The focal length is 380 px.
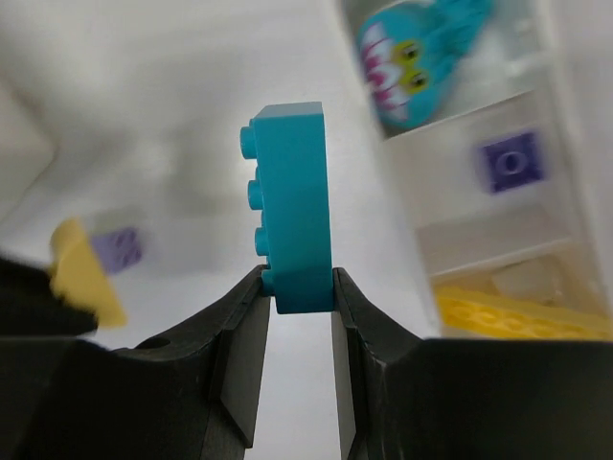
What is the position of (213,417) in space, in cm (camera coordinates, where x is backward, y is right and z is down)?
(-6.6, -1.8, 3.4)

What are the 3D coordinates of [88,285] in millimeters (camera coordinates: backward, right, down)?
(-201, -122, 31)

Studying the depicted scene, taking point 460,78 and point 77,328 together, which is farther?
point 460,78

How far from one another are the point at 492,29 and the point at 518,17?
0.04 meters

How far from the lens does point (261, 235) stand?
4.61 inches

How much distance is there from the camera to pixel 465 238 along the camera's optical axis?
0.26 meters

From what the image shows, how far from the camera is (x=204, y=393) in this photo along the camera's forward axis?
0.06 metres

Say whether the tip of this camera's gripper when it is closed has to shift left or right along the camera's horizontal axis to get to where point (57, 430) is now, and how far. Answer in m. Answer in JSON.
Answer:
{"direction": "left", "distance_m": 0.016}

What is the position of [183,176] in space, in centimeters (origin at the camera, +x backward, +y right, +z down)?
(-29.3, -10.3, -3.9)

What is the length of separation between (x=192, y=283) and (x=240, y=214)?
0.08 metres

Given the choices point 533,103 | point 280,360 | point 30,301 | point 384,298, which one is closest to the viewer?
point 30,301

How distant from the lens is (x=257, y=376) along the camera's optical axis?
111 mm

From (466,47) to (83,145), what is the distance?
29.2 cm

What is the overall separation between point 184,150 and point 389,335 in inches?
9.91

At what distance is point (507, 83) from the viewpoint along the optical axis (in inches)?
9.19

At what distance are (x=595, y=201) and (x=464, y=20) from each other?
122 mm

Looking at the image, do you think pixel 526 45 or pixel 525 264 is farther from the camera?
pixel 525 264

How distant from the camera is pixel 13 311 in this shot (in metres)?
0.18

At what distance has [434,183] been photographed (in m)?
0.26

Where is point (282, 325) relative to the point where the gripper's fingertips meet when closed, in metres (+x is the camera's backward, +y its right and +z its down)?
(-0.159, -0.021, 0.061)

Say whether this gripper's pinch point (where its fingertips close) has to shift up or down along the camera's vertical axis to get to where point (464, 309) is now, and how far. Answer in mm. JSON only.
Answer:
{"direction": "down", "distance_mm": 36}

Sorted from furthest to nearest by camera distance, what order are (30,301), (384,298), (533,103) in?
1. (384,298)
2. (533,103)
3. (30,301)

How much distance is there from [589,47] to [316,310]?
0.777 feet

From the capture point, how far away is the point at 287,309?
123mm

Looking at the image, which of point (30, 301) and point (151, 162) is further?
point (151, 162)

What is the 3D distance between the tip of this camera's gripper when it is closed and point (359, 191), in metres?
0.14

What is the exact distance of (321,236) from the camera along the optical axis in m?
0.11
